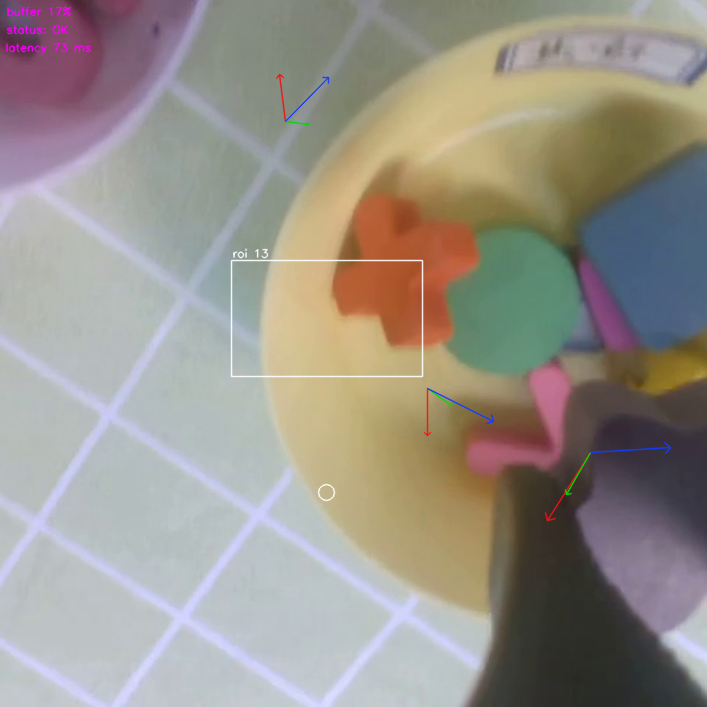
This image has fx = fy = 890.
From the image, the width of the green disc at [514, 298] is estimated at 1.2 inches.
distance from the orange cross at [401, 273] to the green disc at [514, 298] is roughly 1.1 inches
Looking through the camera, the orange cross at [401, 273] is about 8.0 inches away.
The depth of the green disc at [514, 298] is 8.3 inches.
